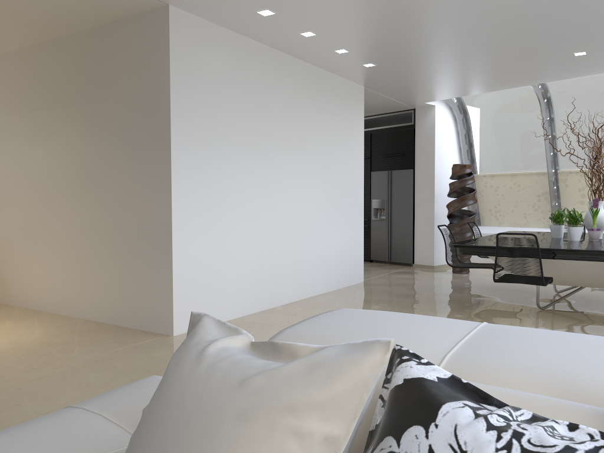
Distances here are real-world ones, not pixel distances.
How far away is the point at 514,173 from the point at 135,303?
721cm

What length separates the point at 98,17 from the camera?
15.9ft

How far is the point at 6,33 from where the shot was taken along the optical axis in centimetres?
528

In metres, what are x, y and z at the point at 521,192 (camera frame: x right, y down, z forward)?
(3.97, -0.61, 9.44)

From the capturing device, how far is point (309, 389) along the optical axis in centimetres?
80

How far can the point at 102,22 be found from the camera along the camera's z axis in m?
4.96

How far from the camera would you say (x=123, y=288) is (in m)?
5.00

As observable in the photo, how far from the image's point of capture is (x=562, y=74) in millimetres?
7040

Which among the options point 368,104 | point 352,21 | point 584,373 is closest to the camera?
point 584,373

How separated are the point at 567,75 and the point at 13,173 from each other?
715 cm

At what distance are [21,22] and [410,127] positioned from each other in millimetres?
6585

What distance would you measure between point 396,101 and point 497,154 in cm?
229

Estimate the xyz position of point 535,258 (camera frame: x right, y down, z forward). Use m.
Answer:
(2.21, 0.30, 4.93)

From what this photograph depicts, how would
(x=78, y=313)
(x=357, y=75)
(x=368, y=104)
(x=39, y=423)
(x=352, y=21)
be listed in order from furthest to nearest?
1. (x=368, y=104)
2. (x=357, y=75)
3. (x=78, y=313)
4. (x=352, y=21)
5. (x=39, y=423)

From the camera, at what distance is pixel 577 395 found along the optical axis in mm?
962

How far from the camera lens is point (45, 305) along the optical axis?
18.8 ft

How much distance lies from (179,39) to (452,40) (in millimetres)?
2863

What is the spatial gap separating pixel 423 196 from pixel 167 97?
19.6ft

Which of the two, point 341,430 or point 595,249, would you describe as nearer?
point 341,430

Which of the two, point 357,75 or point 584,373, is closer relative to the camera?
point 584,373

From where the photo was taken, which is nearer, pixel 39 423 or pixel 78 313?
pixel 39 423

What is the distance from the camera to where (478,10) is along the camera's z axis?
4684mm

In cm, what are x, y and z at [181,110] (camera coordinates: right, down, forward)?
(-107, -104, 468)
